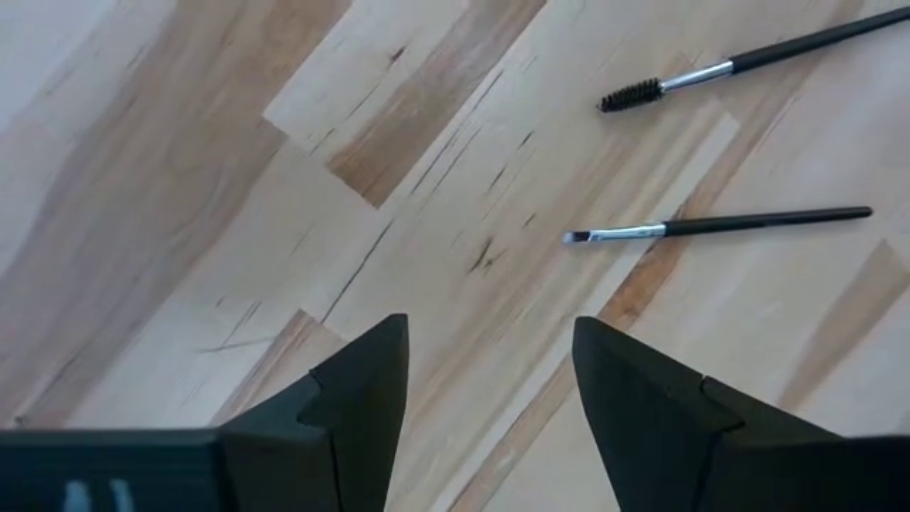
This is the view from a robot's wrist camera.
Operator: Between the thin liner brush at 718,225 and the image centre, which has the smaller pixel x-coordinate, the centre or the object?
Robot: the centre
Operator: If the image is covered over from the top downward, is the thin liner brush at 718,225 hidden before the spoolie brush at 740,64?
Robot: no
